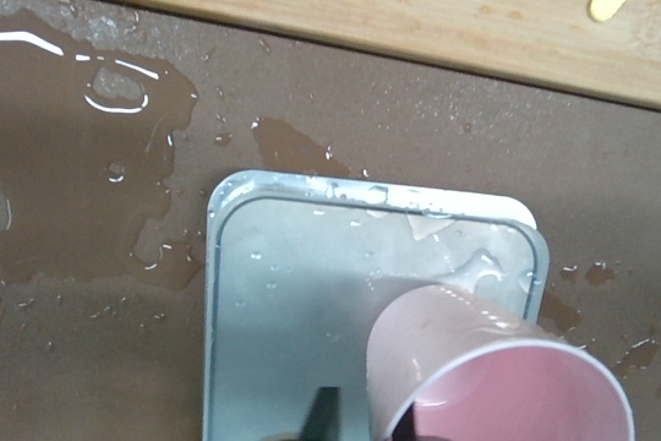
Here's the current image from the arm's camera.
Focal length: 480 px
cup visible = Yes
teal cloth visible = No
